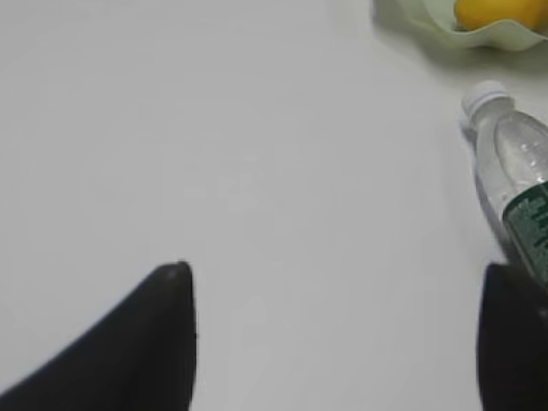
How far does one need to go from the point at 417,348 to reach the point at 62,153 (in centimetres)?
25.2

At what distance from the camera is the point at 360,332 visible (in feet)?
1.258

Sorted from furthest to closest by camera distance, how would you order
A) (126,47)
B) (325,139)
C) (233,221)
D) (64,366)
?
(126,47)
(325,139)
(233,221)
(64,366)

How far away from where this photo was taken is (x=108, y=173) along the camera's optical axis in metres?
0.449

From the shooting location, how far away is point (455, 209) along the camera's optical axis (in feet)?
1.419

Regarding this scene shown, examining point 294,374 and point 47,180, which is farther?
point 47,180

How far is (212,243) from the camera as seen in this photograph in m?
0.418

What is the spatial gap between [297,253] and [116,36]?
23.8 centimetres

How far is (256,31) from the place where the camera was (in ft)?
1.758

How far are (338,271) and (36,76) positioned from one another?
0.859 feet

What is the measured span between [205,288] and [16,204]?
13.1cm

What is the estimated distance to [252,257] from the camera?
16.21 inches

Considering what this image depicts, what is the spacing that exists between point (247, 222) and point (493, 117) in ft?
0.547

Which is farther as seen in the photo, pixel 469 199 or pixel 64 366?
pixel 469 199

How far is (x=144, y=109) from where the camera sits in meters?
0.483

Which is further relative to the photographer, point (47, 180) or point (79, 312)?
point (47, 180)

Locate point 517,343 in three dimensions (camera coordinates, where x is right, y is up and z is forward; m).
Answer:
(0.034, -0.019, 0.099)

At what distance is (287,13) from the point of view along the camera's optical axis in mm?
550

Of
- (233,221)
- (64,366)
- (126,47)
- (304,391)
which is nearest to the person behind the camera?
(64,366)

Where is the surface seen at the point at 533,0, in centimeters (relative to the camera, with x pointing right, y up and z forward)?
(19.2, 15.1, 49.2)

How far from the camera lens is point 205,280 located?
0.403m

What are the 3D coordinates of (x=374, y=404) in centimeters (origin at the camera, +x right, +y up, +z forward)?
(5.1, -9.9, 36.1)

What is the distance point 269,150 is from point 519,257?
0.561ft
